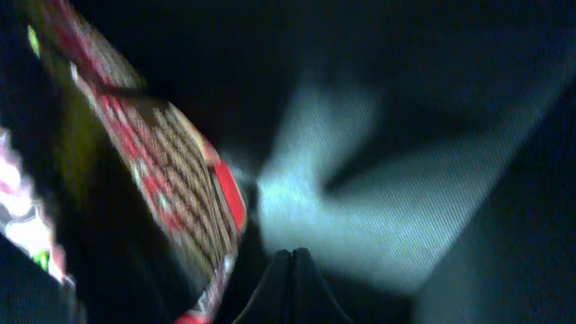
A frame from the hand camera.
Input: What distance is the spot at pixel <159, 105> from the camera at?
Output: about 101 millimeters
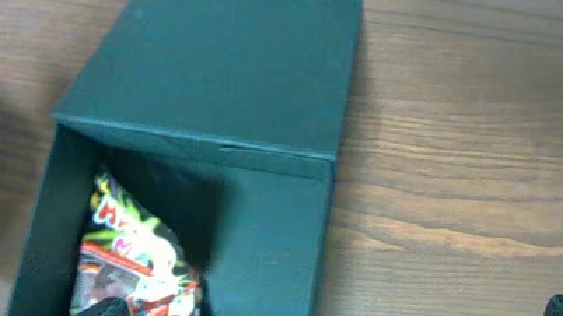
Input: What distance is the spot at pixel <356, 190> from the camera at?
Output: about 378 millimeters
